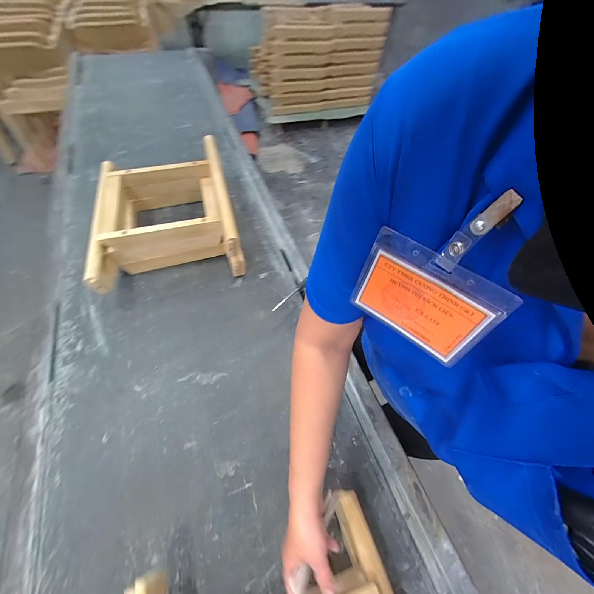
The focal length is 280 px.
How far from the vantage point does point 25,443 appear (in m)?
0.55

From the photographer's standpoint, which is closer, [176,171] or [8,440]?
[176,171]

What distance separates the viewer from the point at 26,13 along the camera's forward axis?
1.57 metres

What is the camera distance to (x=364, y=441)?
22.93 inches

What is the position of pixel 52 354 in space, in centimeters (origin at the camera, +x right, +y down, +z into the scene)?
(-56.3, 13.3, 64.0)

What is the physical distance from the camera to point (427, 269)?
0.20m

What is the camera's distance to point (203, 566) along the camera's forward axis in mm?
457

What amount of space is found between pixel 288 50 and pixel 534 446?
2460mm

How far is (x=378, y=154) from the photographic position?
0.20 meters

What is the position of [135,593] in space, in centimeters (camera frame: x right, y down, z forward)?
(-20.9, 38.1, 35.8)

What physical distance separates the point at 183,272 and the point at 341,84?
2166mm

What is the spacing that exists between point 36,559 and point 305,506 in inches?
18.48

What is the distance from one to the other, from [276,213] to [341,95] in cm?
188.4

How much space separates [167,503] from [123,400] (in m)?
0.23

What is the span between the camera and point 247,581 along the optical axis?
0.46 meters

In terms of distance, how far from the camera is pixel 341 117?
7.831 feet

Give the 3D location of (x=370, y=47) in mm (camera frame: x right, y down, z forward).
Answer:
(540, -1826, 2034)

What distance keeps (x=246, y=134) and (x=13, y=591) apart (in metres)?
2.66

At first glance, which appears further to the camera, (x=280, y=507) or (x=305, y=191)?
(x=305, y=191)

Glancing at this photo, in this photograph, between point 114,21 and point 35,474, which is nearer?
point 35,474

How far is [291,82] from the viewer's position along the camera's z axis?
2.07m

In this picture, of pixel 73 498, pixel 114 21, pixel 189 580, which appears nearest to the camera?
pixel 189 580

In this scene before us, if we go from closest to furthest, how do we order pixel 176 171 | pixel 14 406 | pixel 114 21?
pixel 176 171
pixel 14 406
pixel 114 21
